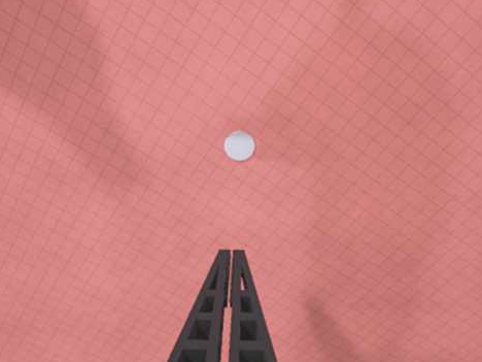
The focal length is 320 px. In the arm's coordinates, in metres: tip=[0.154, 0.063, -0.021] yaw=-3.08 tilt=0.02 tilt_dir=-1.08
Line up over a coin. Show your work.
Coin: pixel (239, 145)
Spot straight below the gripper: (238, 176)
Gap right in the picture ≈ 0.001 m
Gap up in the picture ≈ 0.021 m
Picture right, in the arm's axes = (cos(yaw), sin(yaw)) = (cos(-3.08), sin(-3.08)) = (-0.998, -0.062)
Picture up, in the arm's axes = (-sin(yaw), cos(yaw)) = (0.062, -0.998)
Move = gap right × picture right + gap up × picture up = 0.001 × (-0.998, -0.062) + 0.021 × (0.062, -0.998) = (0.000, -0.021) m
Target = tip + move = (0.154, 0.063) + (0.000, -0.021) = (0.154, 0.042) m
Length of the move = √(0.000² + (-0.021)²) = 0.021 m
Already lined up (within 0.02 m)? 0.021 ≥ 0.02, so no
